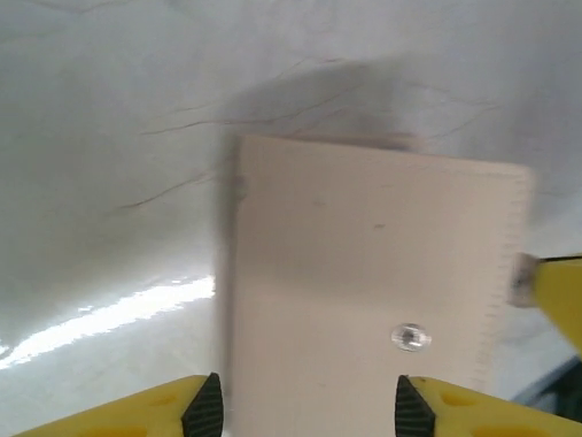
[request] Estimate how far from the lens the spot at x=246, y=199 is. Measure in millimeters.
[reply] 132 millimeters.
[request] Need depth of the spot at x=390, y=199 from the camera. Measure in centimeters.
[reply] 12.0 centimeters.
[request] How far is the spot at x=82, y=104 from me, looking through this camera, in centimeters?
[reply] 11.5 centimeters.
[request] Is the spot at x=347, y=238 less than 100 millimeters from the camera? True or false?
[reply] False.
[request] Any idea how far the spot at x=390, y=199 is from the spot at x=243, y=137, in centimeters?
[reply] 4.6 centimeters.
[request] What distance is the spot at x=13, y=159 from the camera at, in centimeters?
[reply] 11.1 centimeters.
